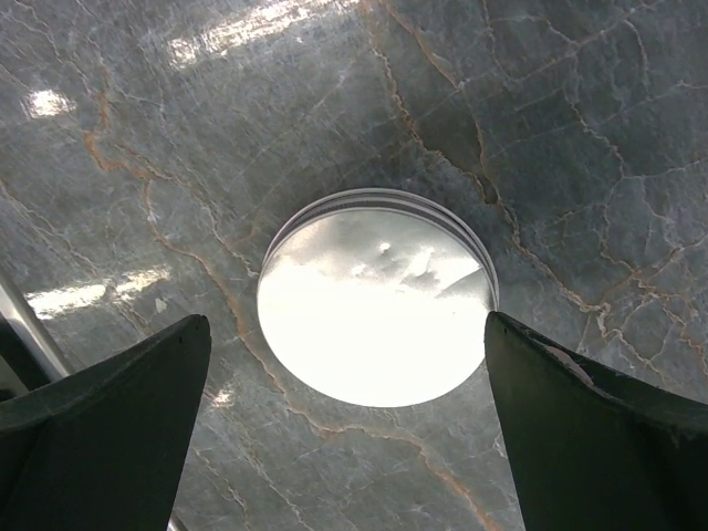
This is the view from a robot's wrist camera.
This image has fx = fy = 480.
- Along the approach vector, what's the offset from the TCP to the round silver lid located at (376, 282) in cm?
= 1.1
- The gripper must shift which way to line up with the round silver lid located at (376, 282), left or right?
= right
